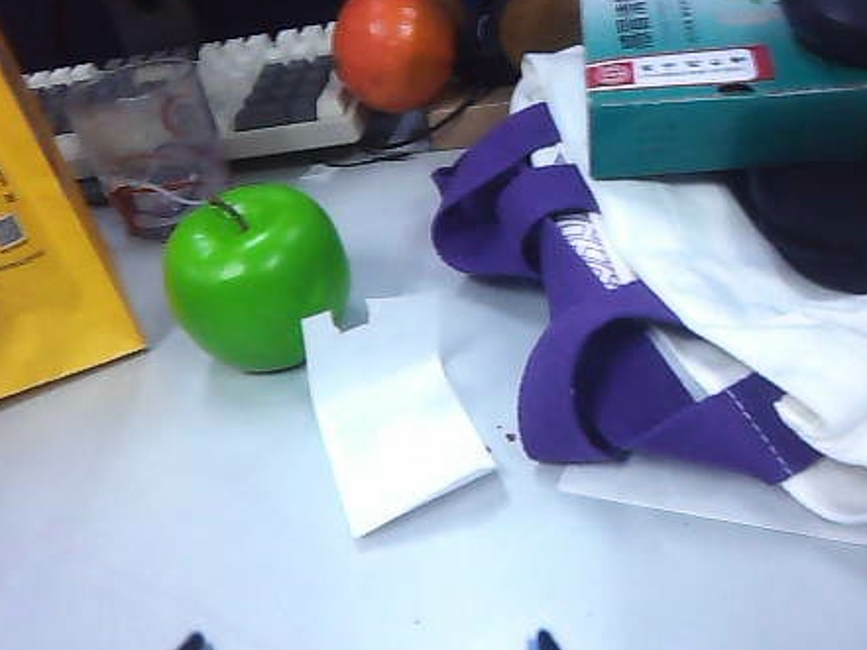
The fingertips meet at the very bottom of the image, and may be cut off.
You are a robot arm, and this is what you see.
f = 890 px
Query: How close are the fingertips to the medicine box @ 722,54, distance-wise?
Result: 0.316 m
